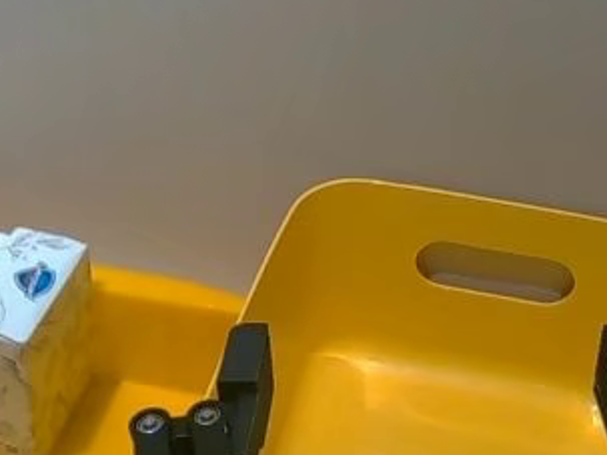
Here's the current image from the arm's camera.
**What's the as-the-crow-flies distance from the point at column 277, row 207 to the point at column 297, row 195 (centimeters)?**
1.5 cm

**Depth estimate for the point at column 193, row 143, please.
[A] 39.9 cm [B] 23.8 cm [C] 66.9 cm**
[A] 39.9 cm

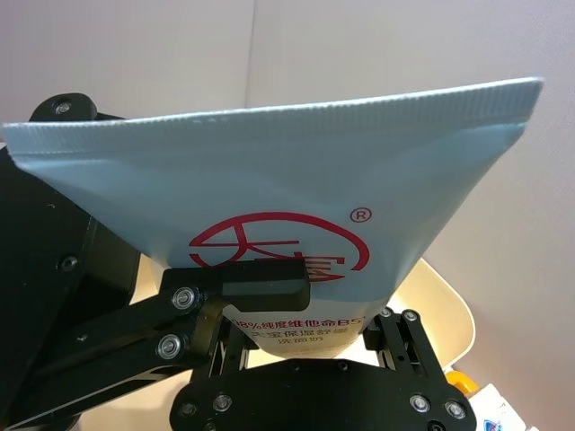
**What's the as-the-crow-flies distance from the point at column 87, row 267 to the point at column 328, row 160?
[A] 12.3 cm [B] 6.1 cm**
[B] 6.1 cm

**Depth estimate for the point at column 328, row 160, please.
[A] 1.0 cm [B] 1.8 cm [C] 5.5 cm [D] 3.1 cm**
[C] 5.5 cm

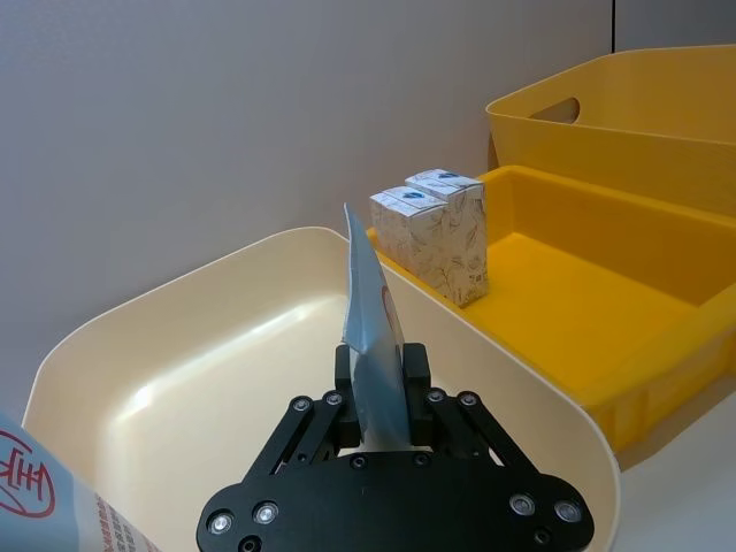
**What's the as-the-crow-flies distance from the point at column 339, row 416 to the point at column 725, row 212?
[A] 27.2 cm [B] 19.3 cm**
[A] 27.2 cm

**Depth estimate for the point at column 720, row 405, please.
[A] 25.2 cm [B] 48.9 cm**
[A] 25.2 cm

